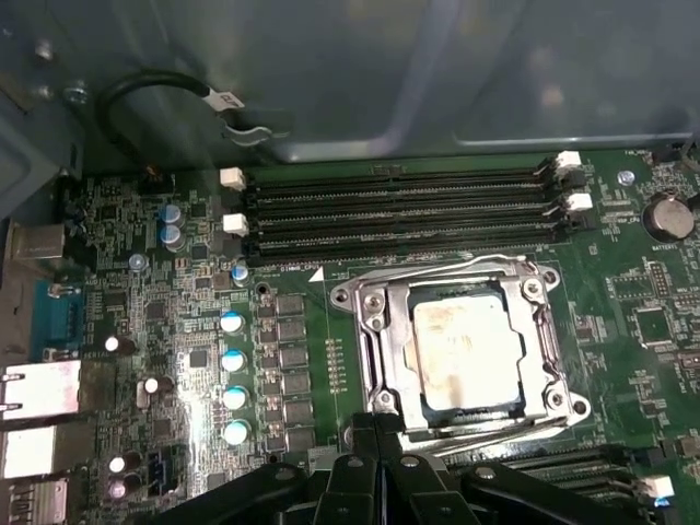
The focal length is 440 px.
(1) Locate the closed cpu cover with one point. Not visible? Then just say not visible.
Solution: 547,350
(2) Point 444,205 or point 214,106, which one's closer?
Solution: The closer one is point 214,106.
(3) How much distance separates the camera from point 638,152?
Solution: It's 21.6 cm away.
